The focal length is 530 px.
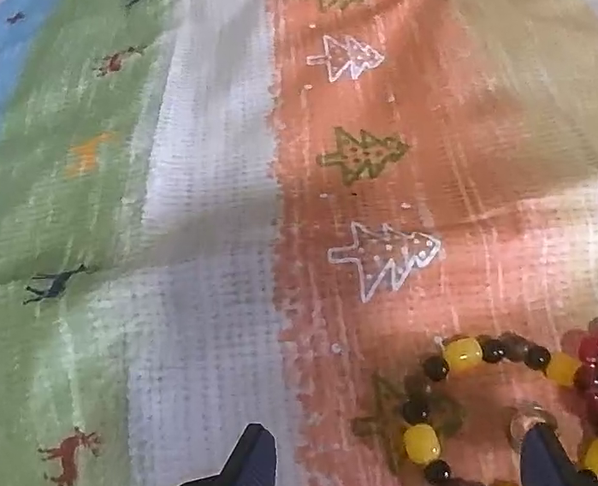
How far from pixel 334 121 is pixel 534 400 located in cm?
16.1

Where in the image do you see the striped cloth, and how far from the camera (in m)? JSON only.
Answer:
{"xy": [234, 274], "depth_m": 0.205}

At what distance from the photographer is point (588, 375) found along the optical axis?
0.561 ft

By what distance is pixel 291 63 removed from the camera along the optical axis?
0.282 metres

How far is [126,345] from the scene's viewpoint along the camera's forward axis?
0.666 ft

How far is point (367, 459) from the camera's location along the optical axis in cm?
17.3

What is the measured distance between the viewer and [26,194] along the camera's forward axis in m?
0.264

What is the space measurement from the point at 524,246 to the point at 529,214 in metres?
0.015

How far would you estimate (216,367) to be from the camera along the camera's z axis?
7.69 inches

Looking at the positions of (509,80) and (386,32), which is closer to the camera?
(509,80)

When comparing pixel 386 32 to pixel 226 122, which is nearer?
pixel 226 122

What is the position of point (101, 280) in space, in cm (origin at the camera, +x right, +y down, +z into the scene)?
(-8.6, 1.4, 21.6)

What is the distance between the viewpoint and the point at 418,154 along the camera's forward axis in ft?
0.786

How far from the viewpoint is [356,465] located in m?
0.172

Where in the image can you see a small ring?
(526, 417)

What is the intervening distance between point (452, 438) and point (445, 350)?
0.034 metres

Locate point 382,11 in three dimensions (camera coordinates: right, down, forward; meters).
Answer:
(0.046, -0.144, 0.300)

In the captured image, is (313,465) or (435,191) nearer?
(313,465)

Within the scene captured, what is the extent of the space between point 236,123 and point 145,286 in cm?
10.0
